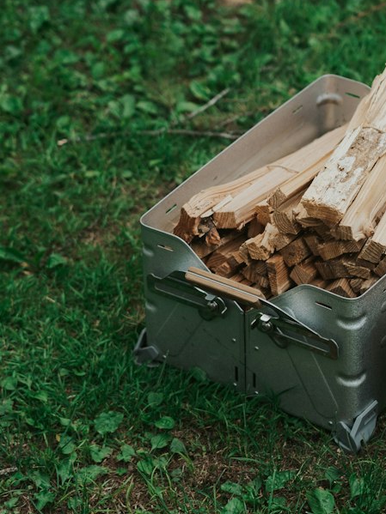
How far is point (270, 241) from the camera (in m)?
3.87
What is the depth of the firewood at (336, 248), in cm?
382.4
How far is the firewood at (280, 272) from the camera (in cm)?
386.9
